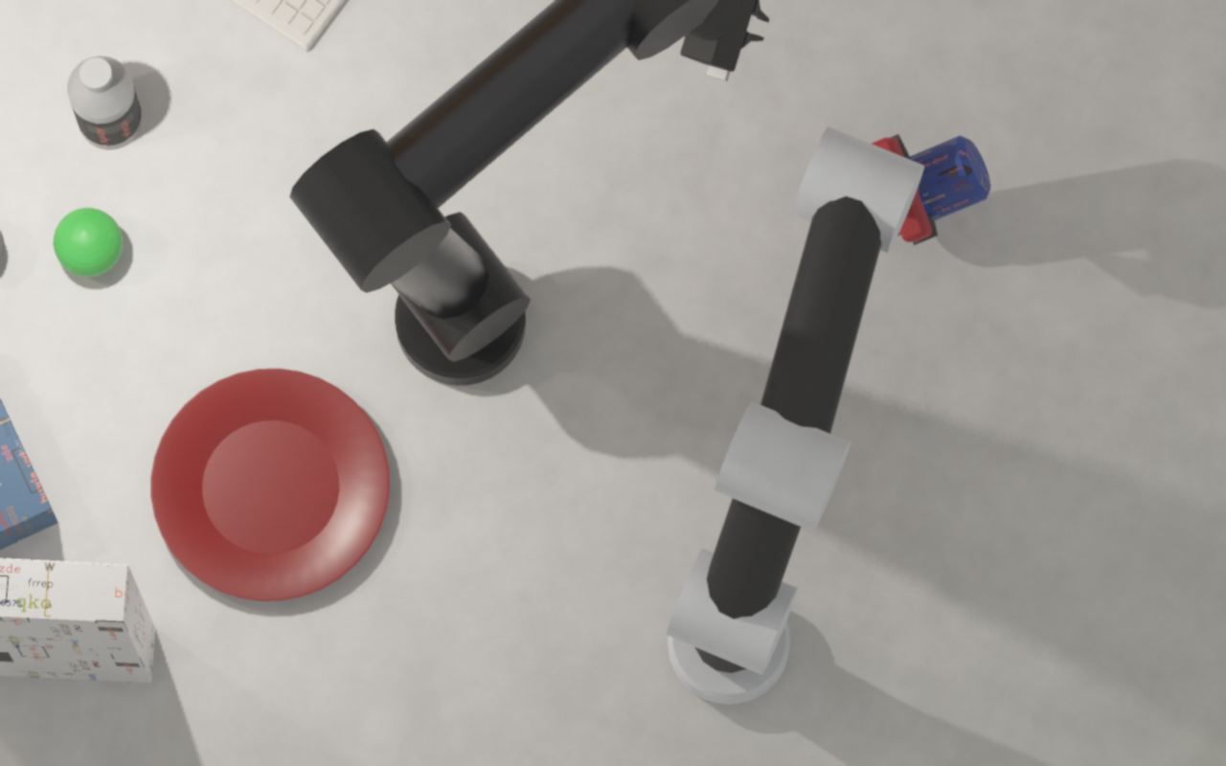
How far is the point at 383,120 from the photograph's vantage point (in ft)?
16.202

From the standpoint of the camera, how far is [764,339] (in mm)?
4885

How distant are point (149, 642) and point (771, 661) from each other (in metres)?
0.583

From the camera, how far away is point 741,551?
14.938 ft

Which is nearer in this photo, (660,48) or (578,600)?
(660,48)

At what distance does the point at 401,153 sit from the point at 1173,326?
0.918m

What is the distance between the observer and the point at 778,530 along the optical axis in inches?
178.18

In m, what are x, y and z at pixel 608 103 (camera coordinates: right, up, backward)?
(-0.004, 0.271, -4.943)

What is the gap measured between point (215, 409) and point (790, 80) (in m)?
0.644

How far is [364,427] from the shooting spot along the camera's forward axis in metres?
4.847

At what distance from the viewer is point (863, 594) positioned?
482.3 cm

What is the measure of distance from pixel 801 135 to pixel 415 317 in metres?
0.420

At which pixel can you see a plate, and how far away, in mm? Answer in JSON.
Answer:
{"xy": [269, 484], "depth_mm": 4845}

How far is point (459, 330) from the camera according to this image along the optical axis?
15.448ft

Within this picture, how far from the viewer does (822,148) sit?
460.4 centimetres

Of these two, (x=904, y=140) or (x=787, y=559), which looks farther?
(x=904, y=140)

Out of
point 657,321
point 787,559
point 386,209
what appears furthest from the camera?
point 657,321

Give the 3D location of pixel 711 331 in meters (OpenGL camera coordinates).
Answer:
(0.094, 0.049, -4.887)
